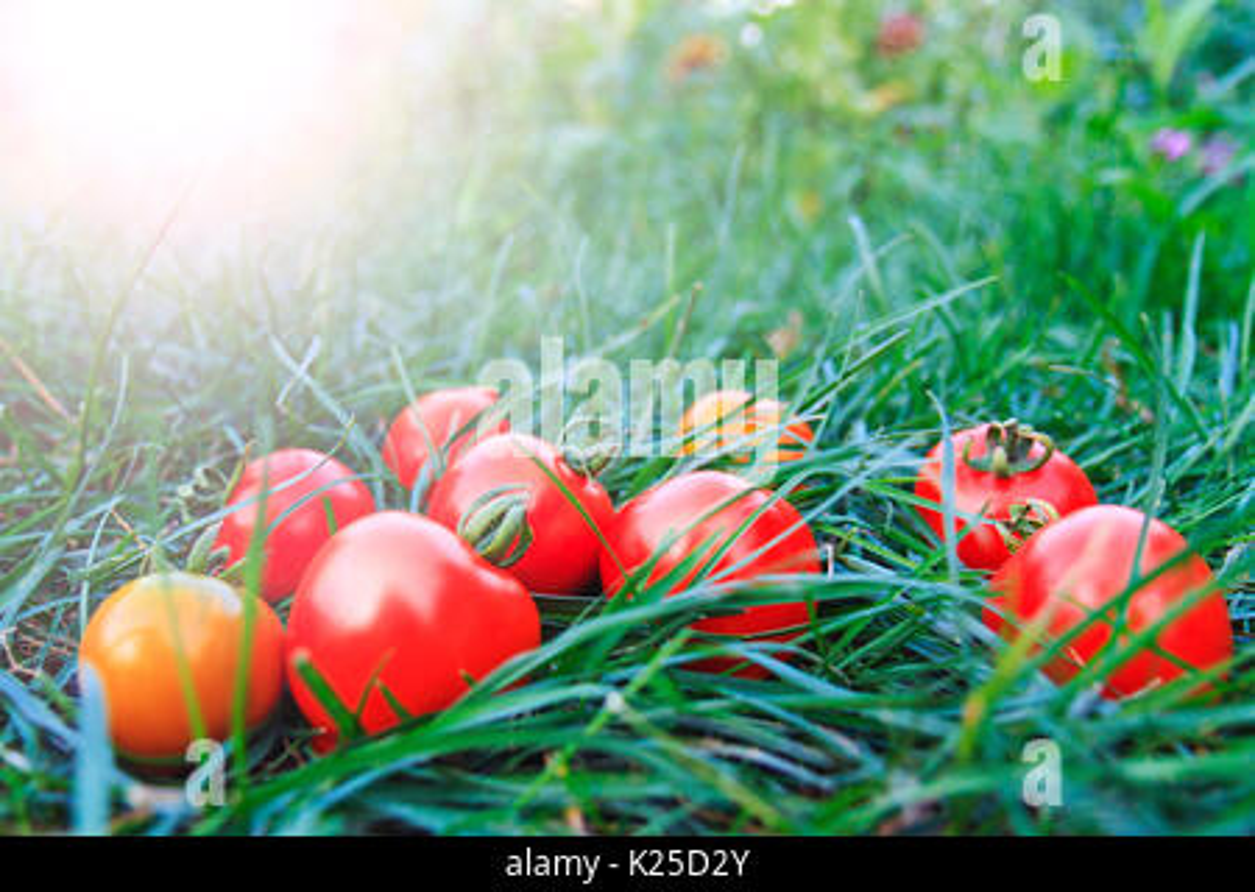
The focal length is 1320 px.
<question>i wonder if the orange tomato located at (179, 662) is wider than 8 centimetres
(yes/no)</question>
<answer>no</answer>
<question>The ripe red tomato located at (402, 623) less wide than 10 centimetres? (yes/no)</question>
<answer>yes</answer>
